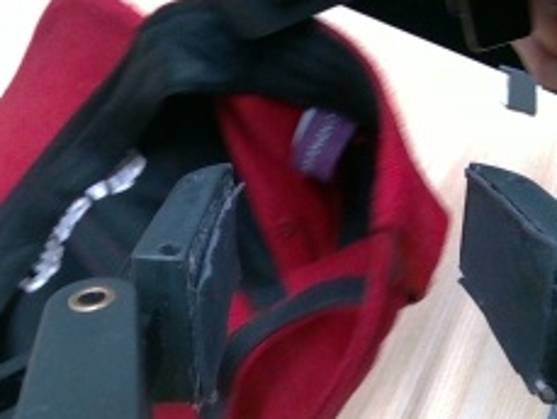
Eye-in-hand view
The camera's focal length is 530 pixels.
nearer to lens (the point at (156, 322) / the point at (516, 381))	the point at (156, 322)
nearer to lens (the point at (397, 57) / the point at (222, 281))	the point at (222, 281)
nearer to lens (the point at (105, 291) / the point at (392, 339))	the point at (105, 291)
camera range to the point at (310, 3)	150 mm
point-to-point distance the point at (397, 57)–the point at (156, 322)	361 mm
